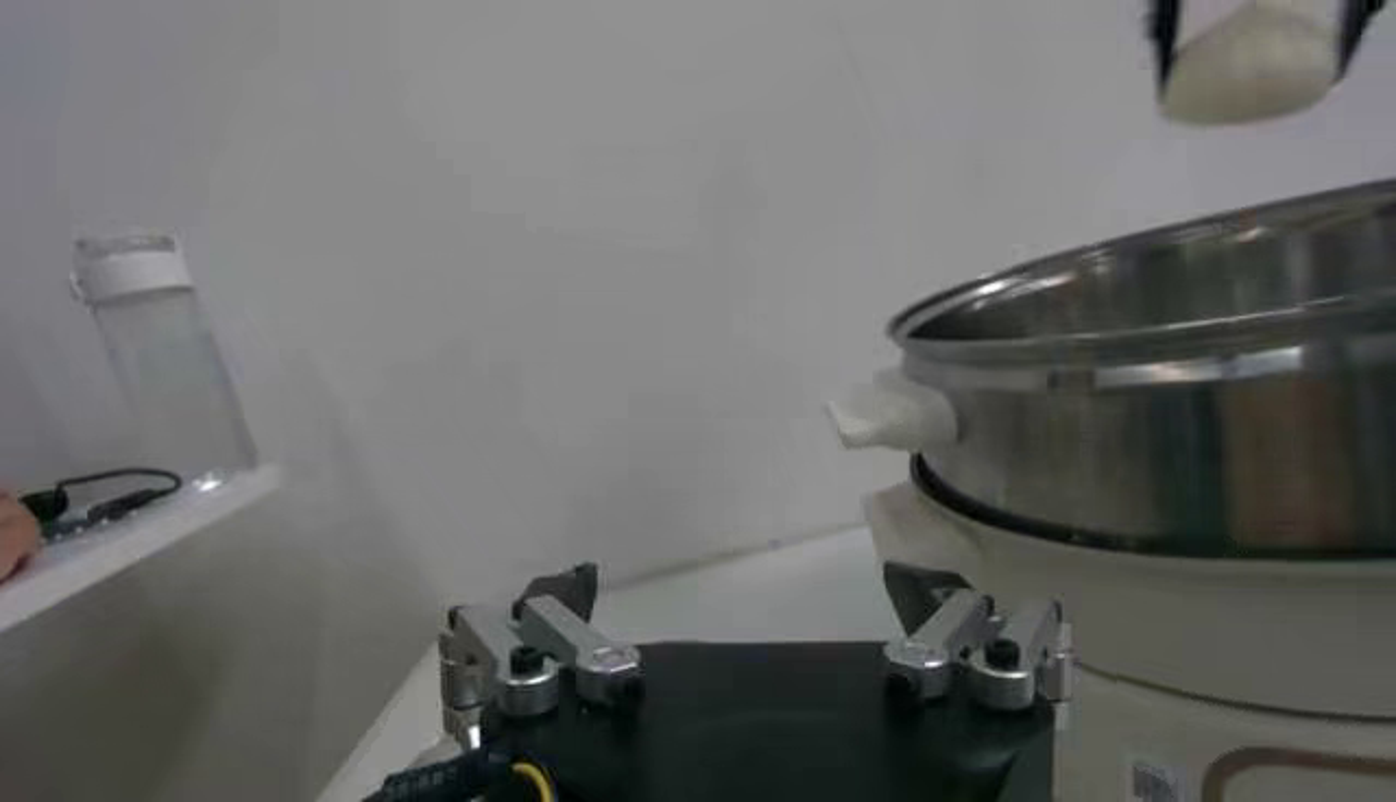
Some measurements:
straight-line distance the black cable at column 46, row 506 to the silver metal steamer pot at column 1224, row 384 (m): 0.74
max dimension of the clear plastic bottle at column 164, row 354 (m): 0.19
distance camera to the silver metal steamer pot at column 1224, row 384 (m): 0.20
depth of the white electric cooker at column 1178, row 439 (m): 0.21
